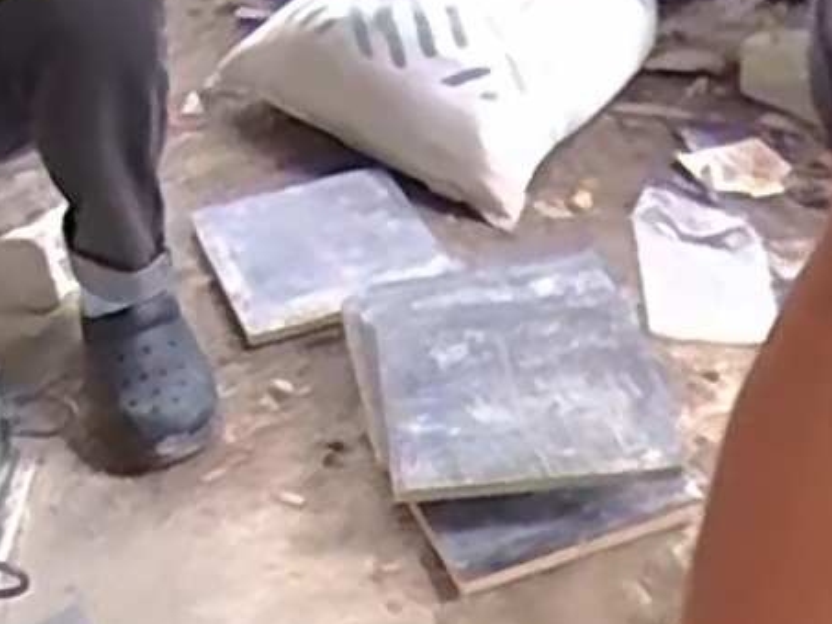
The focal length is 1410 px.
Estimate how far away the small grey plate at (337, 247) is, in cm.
164.8
